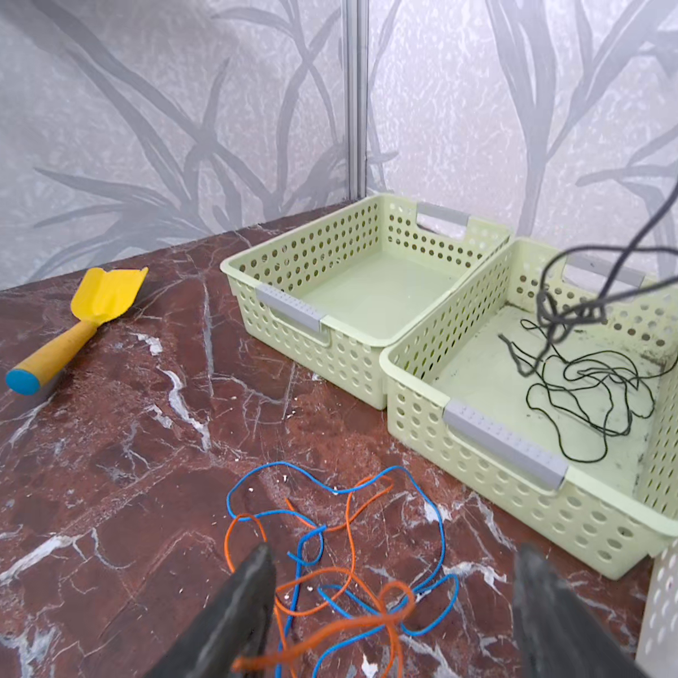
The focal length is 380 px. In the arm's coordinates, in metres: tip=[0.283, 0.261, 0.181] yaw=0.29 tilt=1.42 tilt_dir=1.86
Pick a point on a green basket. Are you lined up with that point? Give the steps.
Green basket: at (337, 286)
Spot straight below the gripper: below the image
Offset right in the image ≈ -0.072 m
Offset up in the image ≈ 0.408 m
Image right, in the arm's axes = (cos(yaw), sin(yaw)) = (cos(0.29), sin(0.29)) = (0.958, 0.286)
Image up, in the arm's axes = (-sin(yaw), cos(yaw)) = (-0.286, 0.958)
Move = offset right × image right + offset up × image up = -0.072 × (0.958, 0.286) + 0.408 × (-0.286, 0.958) = (-0.186, 0.370) m
New position = tip + move = (0.283, 0.261) + (-0.186, 0.370) = (0.097, 0.631) m
Length of the move = √((-0.186)² + 0.370²) = 0.414 m
Lined up (within 0.02 m)? 0.414 ≥ 0.02, so no
